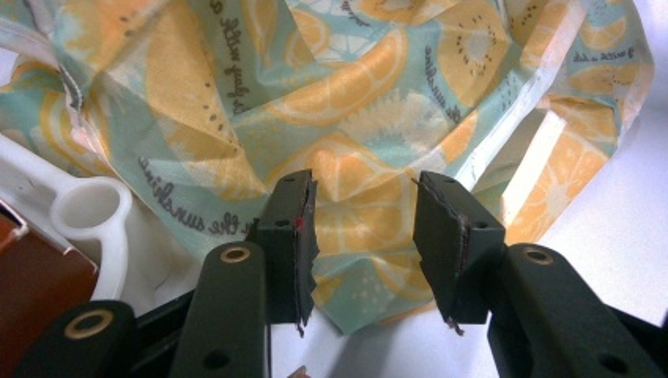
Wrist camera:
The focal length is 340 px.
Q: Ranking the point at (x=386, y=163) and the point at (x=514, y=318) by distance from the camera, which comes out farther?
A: point at (x=386, y=163)
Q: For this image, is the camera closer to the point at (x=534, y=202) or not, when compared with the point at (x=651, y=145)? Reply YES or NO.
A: YES
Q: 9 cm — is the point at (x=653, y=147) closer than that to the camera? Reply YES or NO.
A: NO
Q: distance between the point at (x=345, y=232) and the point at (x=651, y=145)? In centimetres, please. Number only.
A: 18.1
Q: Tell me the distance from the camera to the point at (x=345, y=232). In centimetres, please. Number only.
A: 9.7
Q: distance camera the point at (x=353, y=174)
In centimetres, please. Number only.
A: 9.7
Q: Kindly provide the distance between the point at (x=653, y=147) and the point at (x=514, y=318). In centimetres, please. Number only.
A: 17.8
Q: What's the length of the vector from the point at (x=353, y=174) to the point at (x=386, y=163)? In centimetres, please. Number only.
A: 1.1
